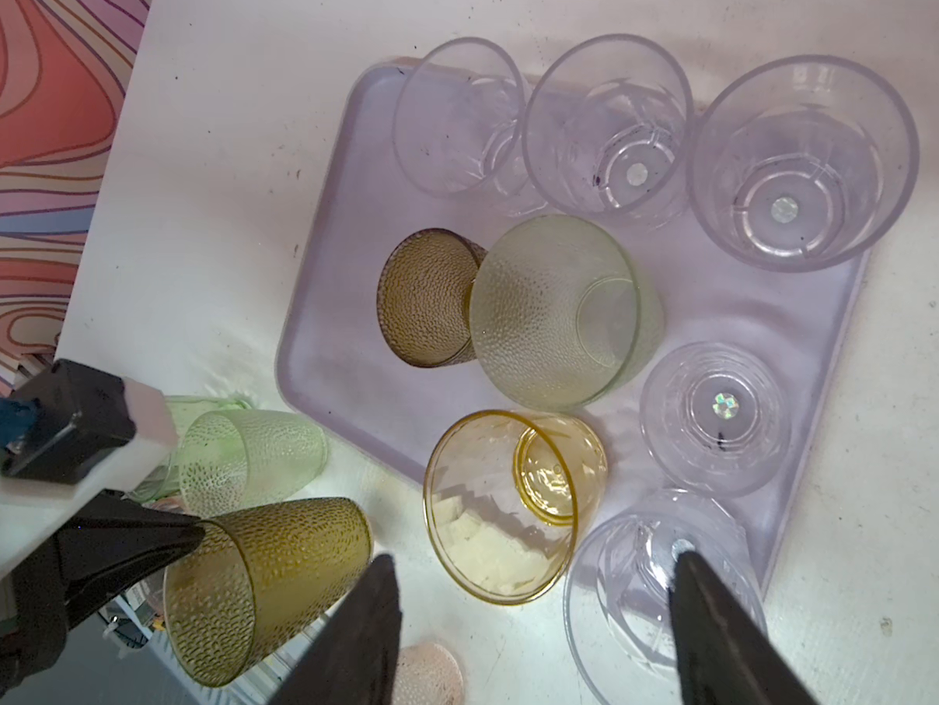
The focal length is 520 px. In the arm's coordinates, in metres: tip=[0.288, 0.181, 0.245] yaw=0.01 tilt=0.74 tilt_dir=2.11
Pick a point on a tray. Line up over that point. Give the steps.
Tray: pixel (333, 271)
Going straight down, the gripper lands at: (685, 437)
Error right in the picture ≈ -0.273 m
Error up in the picture ≈ 0.111 m
Picture right, in the arm's axes = (cos(yaw), sin(yaw)) = (cos(0.01), sin(0.01)) = (1.000, 0.010)
Picture up, in the arm's axes = (-sin(yaw), cos(yaw)) = (-0.010, 1.000)
Move = error right × picture right + error up × picture up = -0.273 × (1.000, 0.010) + 0.111 × (-0.010, 1.000) = (-0.274, 0.108) m
Target = tip + move = (0.288, 0.181) + (-0.274, 0.108) = (0.014, 0.289) m
Distance to move = √((-0.274)² + 0.108²) = 0.295 m
Lined up before moving (within 0.02 m)? 0.295 ≥ 0.02, so no
